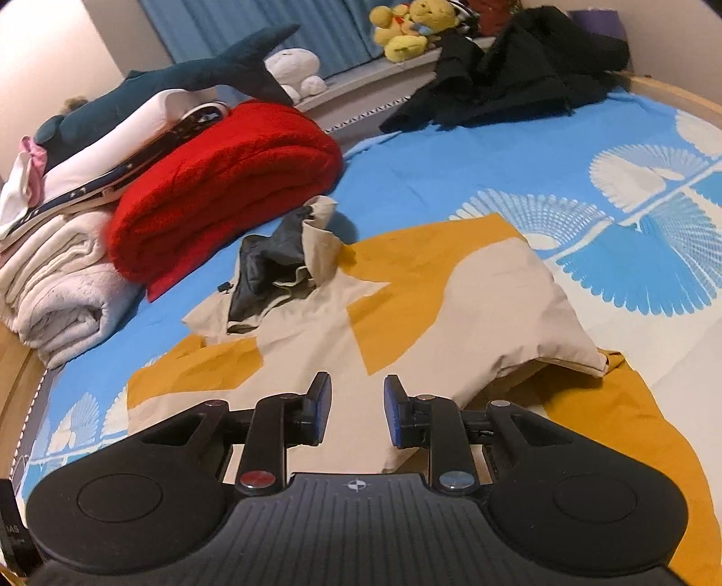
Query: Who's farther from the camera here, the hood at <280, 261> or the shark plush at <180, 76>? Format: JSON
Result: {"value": "shark plush"}
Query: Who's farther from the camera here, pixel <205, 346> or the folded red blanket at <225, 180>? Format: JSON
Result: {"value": "folded red blanket at <225, 180>"}
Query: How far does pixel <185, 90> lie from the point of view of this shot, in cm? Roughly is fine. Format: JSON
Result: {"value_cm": 62}
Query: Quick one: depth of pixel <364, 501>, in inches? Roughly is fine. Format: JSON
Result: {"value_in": 2}
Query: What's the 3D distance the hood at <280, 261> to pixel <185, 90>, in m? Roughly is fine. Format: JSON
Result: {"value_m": 0.60}
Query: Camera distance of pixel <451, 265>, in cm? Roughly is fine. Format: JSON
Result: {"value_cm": 35}
